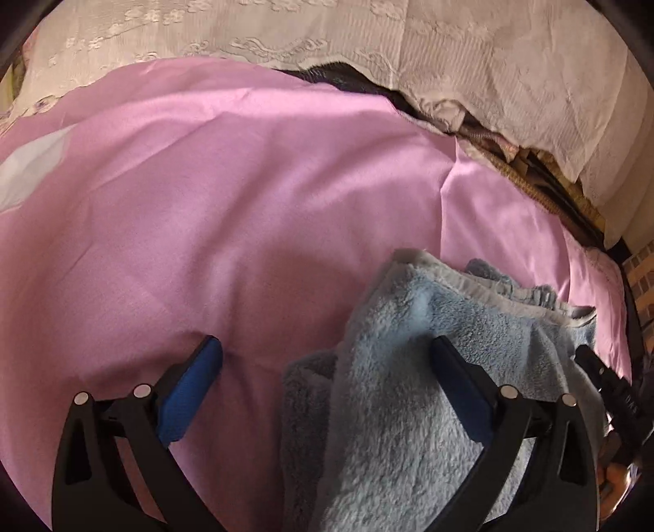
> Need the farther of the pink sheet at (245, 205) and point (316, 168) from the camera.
point (316, 168)
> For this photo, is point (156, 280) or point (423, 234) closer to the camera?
point (156, 280)
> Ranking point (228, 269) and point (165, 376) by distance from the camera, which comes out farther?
point (228, 269)
